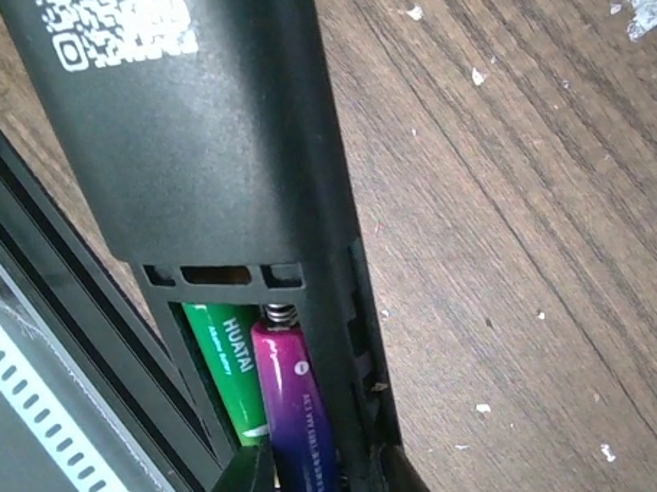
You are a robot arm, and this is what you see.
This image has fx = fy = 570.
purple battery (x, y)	<293, 390>
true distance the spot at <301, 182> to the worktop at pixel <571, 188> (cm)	17
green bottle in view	No
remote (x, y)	<181, 101>
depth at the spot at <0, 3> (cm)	7
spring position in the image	<279, 315>
